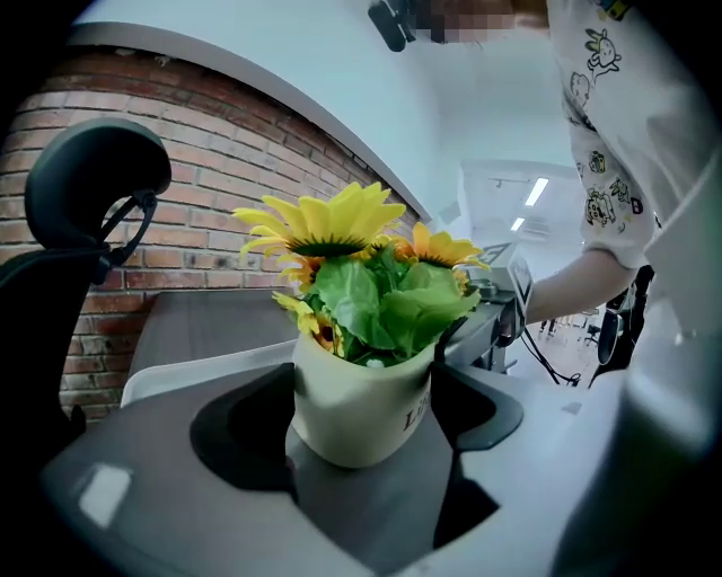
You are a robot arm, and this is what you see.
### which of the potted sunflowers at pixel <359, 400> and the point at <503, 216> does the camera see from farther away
the point at <503, 216>

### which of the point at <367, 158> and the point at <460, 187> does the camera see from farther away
the point at <460, 187>

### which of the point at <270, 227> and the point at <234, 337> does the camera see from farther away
the point at <234, 337>

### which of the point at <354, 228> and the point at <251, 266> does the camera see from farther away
the point at <251, 266>

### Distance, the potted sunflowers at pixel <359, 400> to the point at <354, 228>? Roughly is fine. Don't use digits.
seventy-nine millimetres

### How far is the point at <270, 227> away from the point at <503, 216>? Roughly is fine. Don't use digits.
five thousand three hundred eighty-three millimetres

